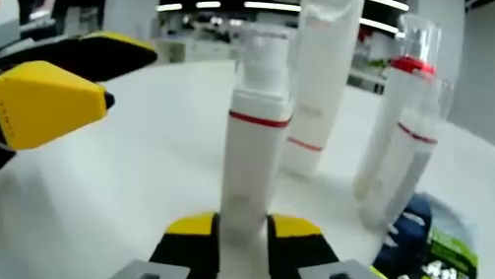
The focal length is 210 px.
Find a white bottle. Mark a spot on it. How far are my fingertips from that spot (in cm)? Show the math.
Where the fingertips would meet: pixel (262, 208), depth ≈ 12.8 cm
White bottle: pixel (261, 110), depth ≈ 8.6 cm
Ahead = object depth - fingertip depth = 8.6 - 12.8 = -4.2 cm
Right of the fingertips ≈ -0.5 cm
Down from the fingertips ≈ -6.0 cm
Straight-line distance = √(ahead² + right² + down²) = √((-4.2)² + (-0.5)² + (-6.0)²) = 7.3 cm
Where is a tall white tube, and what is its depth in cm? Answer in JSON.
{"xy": [333, 0], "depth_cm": 14.0}
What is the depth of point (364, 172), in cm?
16.5
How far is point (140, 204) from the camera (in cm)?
13.5
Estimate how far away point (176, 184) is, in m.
0.165
